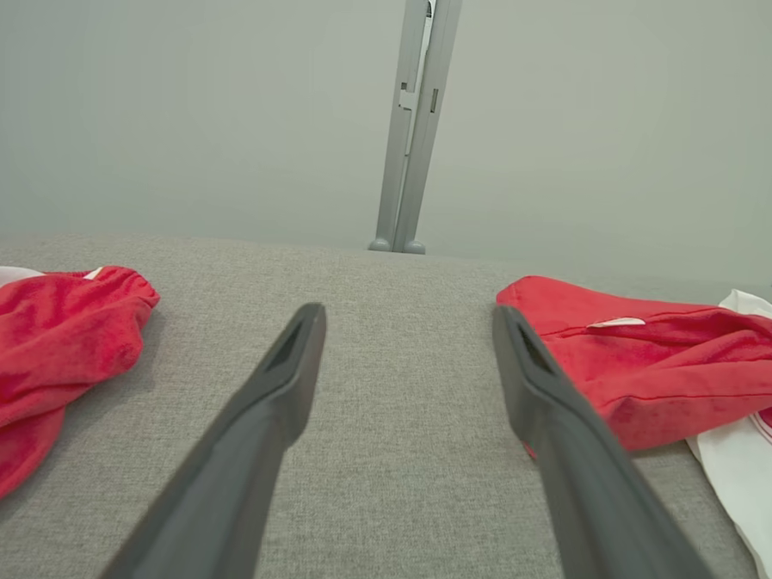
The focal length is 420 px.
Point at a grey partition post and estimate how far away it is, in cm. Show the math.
Position in the image: (405, 132)
Edge pixels: (390, 121), (435, 127)
Size in pixels = √((435 − 390)² + (127 − 121)²) = 45 px
True size ≈ 7.3 cm
Distance from the camera = focal length × true size / size in pixels = 420 × 7.3 / 45 = 68.1 cm
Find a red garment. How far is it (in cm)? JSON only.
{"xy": [676, 371], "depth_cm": 23.1}
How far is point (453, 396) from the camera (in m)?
0.26
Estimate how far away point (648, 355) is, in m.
0.28
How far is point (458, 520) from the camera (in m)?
0.19
